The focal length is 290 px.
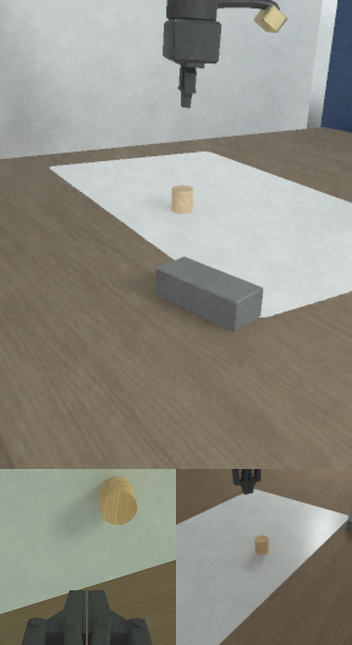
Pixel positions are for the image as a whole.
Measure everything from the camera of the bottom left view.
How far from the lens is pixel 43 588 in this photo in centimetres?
33.4

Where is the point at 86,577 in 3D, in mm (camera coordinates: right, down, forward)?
(-2, 24, 325)

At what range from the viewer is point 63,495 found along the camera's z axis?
0.27 metres

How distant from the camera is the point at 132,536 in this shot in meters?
0.29

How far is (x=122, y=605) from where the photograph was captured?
0.35 metres

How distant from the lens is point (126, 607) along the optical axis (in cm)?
35.4

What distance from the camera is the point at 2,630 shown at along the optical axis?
37.8 centimetres

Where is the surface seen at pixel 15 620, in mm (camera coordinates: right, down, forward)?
(-93, 82, 367)

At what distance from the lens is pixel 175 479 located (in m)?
0.26

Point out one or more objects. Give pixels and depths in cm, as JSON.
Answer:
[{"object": "cylinder", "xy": [117, 501], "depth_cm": 23.4}]

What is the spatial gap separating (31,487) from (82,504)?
50 mm

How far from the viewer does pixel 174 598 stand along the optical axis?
13.57 inches
